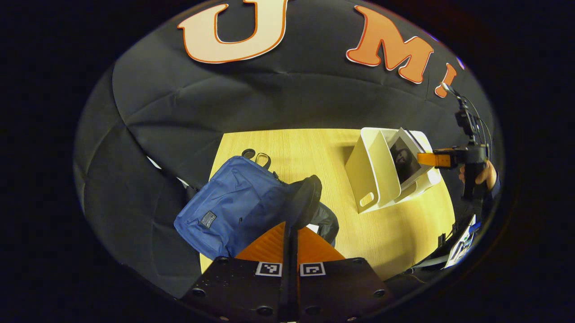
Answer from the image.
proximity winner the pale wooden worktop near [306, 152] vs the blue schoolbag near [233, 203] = blue schoolbag
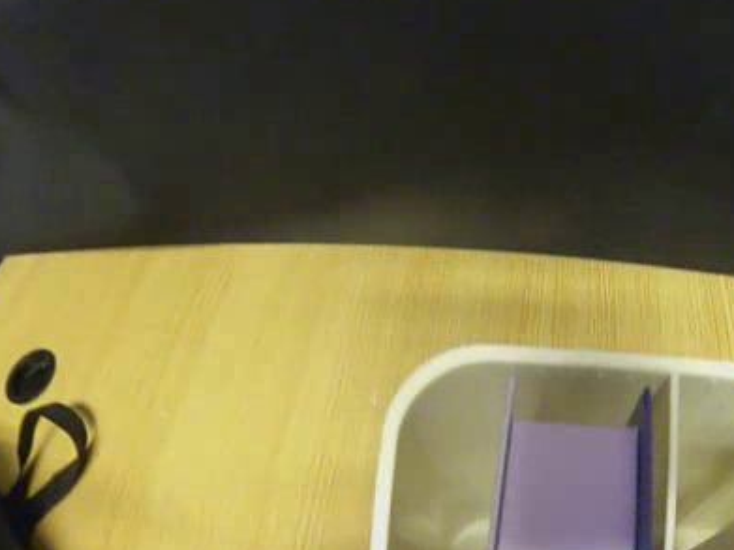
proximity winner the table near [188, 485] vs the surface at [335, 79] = surface at [335, 79]
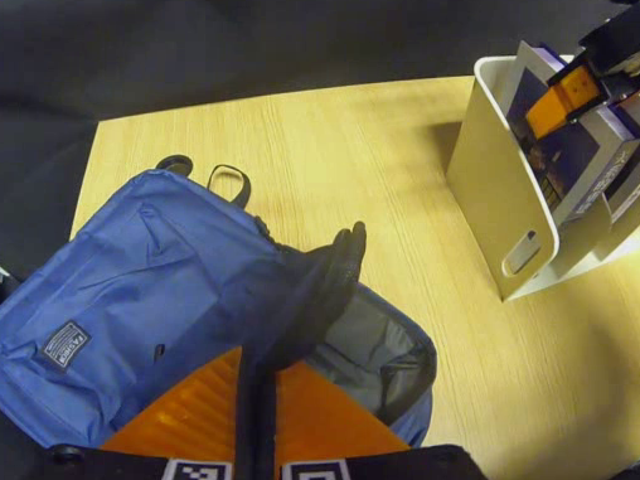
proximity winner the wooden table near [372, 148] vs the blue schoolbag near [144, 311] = blue schoolbag
